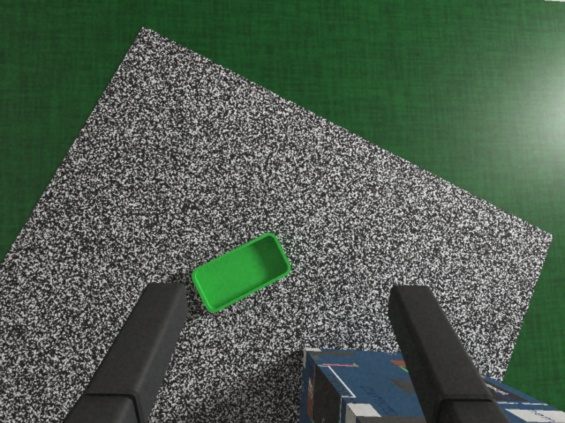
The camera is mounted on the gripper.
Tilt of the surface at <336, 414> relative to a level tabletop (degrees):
90 degrees
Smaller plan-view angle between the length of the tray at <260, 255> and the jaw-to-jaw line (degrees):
27 degrees
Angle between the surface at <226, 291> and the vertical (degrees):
90 degrees
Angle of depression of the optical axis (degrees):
80 degrees
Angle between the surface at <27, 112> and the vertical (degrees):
90 degrees
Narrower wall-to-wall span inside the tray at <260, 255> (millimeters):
30 millimeters
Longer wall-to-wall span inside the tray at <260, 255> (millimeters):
63 millimeters
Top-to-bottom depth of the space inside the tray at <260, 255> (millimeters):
8 millimeters
